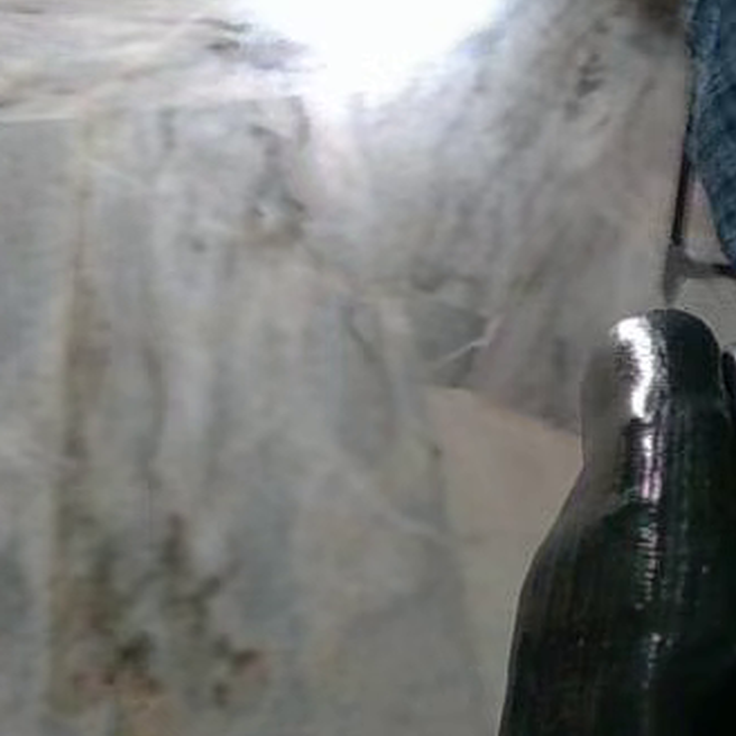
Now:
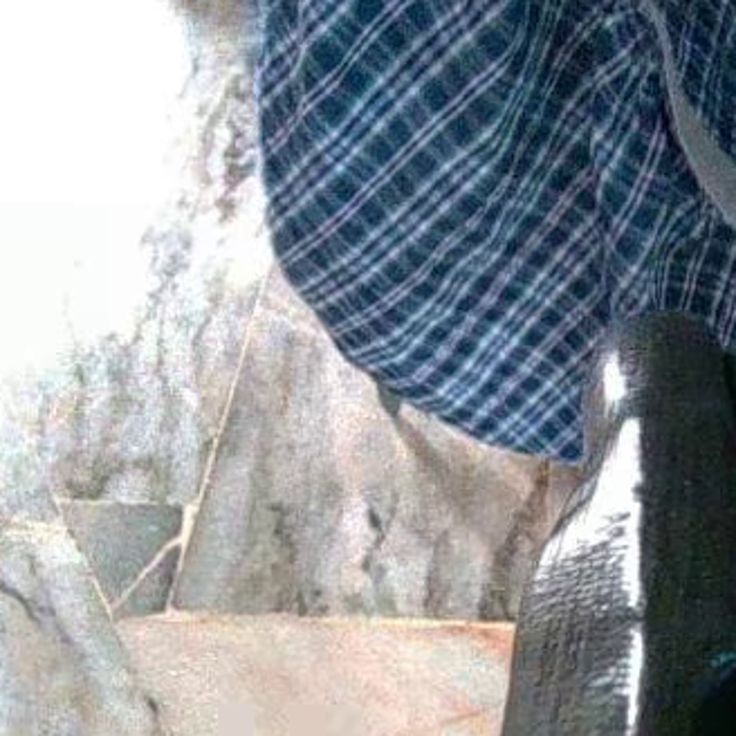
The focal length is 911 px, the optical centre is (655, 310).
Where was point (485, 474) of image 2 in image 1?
hidden
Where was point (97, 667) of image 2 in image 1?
[402, 411]
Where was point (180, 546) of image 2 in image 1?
[481, 346]
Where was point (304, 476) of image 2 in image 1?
[586, 326]
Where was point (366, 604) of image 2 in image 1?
hidden
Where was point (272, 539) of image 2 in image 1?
[551, 365]
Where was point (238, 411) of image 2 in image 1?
[548, 263]
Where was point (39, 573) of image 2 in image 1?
[379, 331]
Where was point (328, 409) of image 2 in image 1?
[618, 281]
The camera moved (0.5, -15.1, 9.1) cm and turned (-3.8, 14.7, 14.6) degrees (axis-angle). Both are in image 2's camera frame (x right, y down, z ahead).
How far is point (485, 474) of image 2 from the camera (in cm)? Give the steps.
Match in image 1: hidden, so can't triangulate
Depth ≈ 87.4 cm
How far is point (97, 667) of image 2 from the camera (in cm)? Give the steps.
Match in image 1: (402, 411)
Lens distortion: small
Corrected for the turn = (402, 411) rotated by (3.8, -14.7, -14.6) degrees = (162, 456)
Parallax in y = 456 − 667 = -211 px
Pixels from centre = 456 − 310 = 146 px
Depth = (focal length × move down − pixels from centre × move ahead) ÷ parallax = (911 × (-15.1) − 146 × 9.1) ÷ (-211) = (-13756.1 − 1328.6) ÷ (-211) = -15084.7 ÷ (-211) = 71.5 cm
